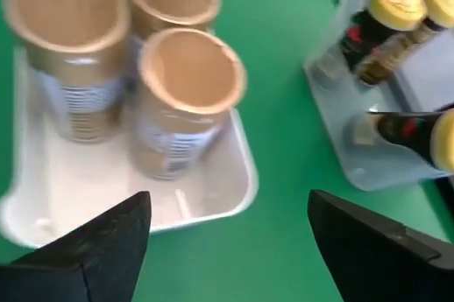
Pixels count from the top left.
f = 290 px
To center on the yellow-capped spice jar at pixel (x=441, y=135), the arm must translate right.
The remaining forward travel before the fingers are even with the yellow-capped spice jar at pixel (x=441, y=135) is 10 centimeters.
